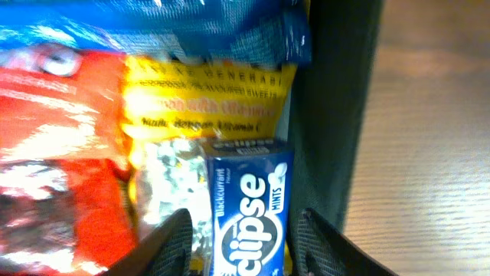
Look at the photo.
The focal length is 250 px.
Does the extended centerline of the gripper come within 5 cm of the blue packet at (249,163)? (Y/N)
Y.
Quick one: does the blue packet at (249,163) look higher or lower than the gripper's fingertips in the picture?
Higher.
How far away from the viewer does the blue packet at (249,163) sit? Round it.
Roughly 10 cm.
